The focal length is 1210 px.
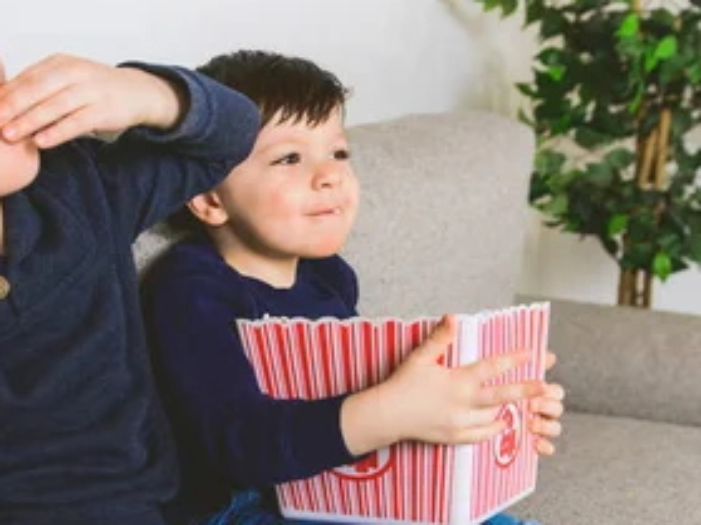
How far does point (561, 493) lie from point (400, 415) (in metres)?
0.52

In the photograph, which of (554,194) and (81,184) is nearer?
(81,184)

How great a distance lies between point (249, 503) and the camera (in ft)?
3.90

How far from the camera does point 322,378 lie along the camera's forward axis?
3.66 feet

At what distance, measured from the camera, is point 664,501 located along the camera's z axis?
1472mm

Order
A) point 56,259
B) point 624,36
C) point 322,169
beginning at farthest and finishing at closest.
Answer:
point 624,36 > point 322,169 > point 56,259

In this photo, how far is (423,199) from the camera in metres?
1.68

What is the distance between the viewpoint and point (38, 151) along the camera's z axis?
1.03 m

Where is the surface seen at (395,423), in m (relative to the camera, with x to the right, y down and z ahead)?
(0.04, 0.14, 1.04)

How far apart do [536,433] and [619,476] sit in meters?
0.41

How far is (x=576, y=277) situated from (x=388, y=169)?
1446 mm

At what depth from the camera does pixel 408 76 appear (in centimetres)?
237

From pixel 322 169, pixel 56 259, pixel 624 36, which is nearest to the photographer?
pixel 56 259

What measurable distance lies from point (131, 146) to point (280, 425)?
31 cm

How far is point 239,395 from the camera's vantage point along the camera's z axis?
111 centimetres

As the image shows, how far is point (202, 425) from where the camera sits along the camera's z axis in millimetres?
1122

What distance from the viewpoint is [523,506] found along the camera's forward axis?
1462mm

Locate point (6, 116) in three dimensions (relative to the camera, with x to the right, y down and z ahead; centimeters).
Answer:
(-26, -11, 92)

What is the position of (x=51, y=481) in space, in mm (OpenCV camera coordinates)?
(-243, 178, 966)

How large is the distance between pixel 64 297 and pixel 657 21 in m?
1.40

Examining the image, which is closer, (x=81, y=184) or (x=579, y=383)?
(x=81, y=184)

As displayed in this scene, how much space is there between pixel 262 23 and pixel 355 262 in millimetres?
546

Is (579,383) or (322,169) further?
(579,383)
